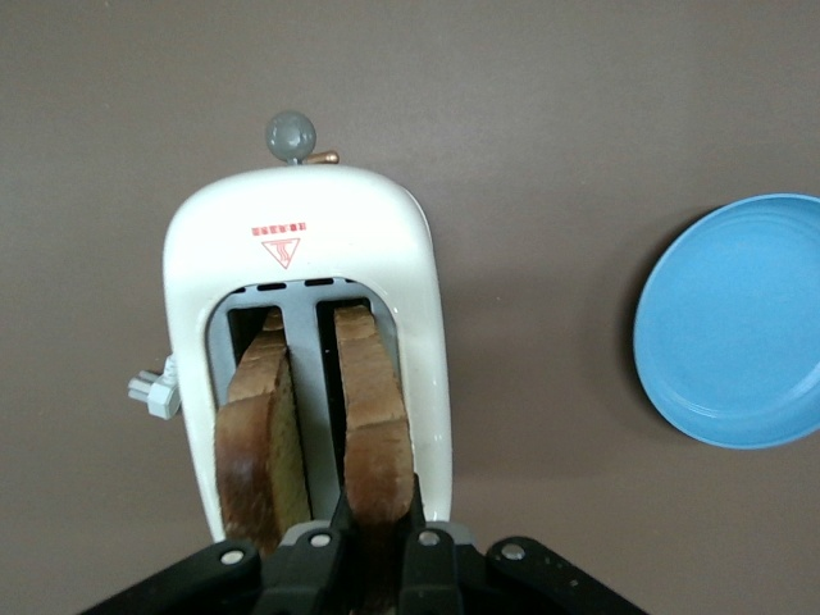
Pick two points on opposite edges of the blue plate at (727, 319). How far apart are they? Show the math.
True span: about 19.0 cm
Edge pixels: (727, 206), (727, 446)
Span in pixels = 446 - 206 = 240 px
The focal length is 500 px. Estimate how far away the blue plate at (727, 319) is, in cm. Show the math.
Depth = focal length * true span / span in pixels = 500 * 19.0 / 240 = 39.6 cm
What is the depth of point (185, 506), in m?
0.422
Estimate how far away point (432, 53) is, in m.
0.354
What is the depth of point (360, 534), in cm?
12.9
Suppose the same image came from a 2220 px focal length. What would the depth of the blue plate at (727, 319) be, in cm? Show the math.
Depth = focal length * true span / span in pixels = 2220 * 19.0 / 240 = 175.8 cm
